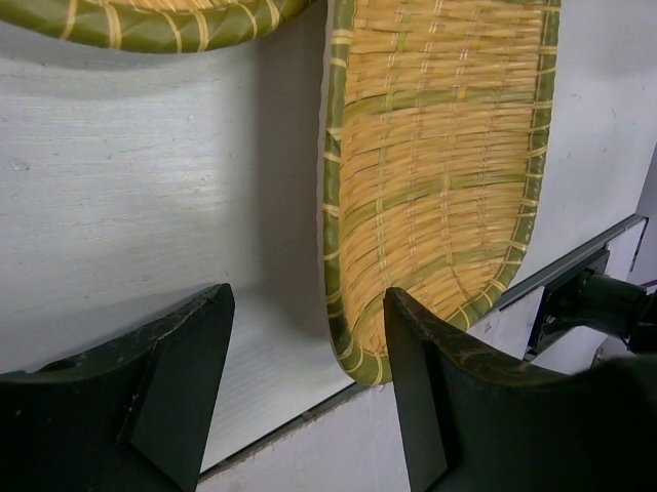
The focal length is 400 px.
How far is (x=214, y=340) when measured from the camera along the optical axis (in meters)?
0.12

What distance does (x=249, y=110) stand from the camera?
0.14 m

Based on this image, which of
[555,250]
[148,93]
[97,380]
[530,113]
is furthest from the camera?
[555,250]

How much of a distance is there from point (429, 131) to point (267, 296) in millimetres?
104

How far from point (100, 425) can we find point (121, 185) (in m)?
0.07

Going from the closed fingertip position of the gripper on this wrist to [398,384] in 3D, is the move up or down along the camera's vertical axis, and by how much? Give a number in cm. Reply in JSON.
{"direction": "down", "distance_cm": 2.4}

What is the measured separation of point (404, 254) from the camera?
0.20m

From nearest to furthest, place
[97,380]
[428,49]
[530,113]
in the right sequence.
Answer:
1. [97,380]
2. [428,49]
3. [530,113]

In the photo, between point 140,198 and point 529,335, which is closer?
point 140,198

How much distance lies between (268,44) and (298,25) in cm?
1.5

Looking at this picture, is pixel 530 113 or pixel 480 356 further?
pixel 530 113

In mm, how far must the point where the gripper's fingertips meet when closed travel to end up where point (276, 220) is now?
31

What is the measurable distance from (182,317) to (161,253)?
0.03 metres

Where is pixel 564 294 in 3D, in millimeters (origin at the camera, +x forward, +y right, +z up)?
(435, 265, -49)

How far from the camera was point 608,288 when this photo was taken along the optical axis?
1.421 feet

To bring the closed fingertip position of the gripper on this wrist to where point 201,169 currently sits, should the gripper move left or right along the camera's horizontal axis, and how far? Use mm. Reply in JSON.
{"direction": "left", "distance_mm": 33}

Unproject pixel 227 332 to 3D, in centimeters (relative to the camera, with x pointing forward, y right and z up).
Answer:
(14.3, -3.3, -2.9)

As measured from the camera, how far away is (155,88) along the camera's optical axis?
0.12 m

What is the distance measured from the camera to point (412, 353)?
0.10 metres

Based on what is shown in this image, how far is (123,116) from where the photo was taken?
0.11m

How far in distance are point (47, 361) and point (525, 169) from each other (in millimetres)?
235

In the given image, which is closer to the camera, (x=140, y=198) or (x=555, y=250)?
(x=140, y=198)

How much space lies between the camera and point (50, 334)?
0.12 m

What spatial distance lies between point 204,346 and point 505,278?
18.7 centimetres

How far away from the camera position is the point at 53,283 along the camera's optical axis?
0.11m

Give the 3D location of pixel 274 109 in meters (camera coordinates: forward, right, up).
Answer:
(0.142, -0.016, 0.050)

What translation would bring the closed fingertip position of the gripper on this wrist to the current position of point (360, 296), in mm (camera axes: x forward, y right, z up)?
(28, 23, -4)
